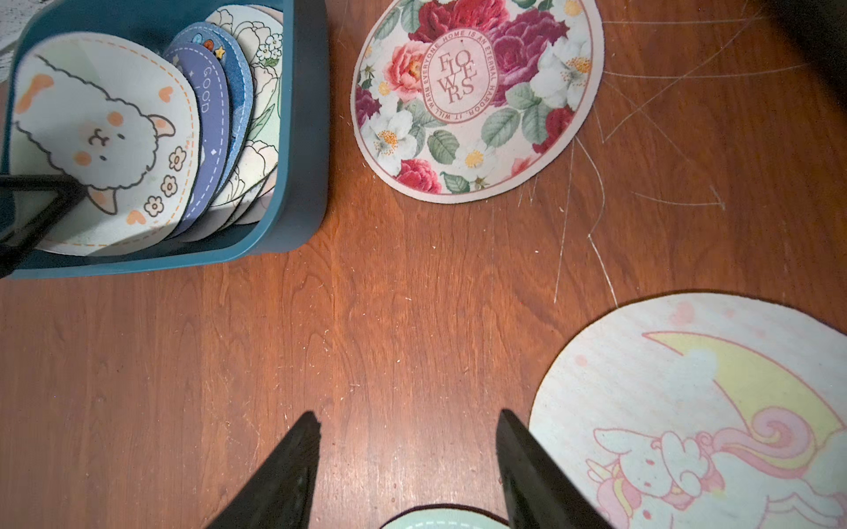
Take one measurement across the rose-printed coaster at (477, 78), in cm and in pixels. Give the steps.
Real span ≈ 17.6 cm
Edge pixels: (350, 101), (592, 101)
Apparent span = 592 - 350 = 242 px
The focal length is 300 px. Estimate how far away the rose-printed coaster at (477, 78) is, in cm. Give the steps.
Depth = focal length * real span / apparent span = 300 * 17.6 / 242 = 21.8 cm
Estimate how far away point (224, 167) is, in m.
0.256
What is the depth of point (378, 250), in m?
0.229
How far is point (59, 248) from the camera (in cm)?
26.5
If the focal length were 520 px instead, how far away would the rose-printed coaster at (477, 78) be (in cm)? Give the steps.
Depth = focal length * real span / apparent span = 520 * 17.6 / 242 = 37.8 cm
